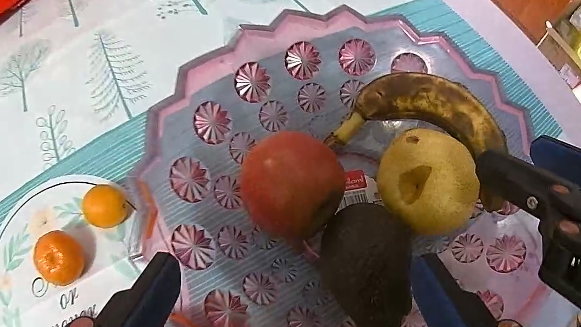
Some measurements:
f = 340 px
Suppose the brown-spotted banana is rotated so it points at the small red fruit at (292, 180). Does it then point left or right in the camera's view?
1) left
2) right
1)
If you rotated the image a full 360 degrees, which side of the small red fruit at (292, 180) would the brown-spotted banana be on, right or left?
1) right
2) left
1)
